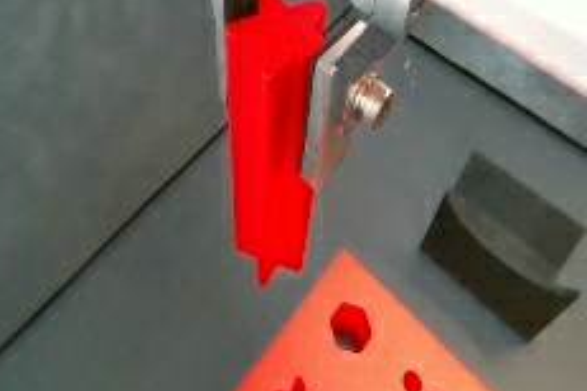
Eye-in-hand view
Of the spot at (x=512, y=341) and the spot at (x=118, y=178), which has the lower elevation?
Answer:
the spot at (x=512, y=341)
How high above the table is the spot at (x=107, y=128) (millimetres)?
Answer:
78 millimetres
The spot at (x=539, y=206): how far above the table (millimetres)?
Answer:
34 millimetres
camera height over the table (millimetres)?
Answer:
372 millimetres
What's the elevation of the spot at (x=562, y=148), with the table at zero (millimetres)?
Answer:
0 millimetres
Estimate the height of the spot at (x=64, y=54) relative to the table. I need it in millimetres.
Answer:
147 millimetres
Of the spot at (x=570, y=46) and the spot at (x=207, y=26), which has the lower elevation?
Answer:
the spot at (x=207, y=26)
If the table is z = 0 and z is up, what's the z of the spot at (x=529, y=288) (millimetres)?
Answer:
52 millimetres
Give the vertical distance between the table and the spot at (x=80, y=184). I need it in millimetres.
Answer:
60 millimetres
